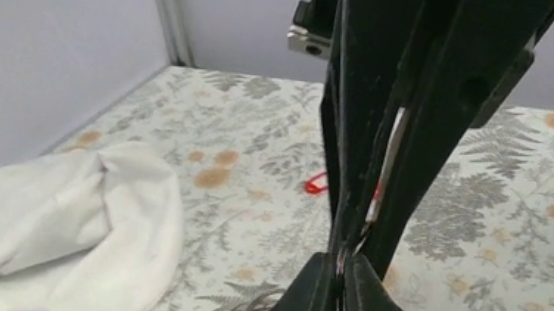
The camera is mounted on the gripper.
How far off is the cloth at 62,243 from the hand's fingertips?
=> About 449 mm.
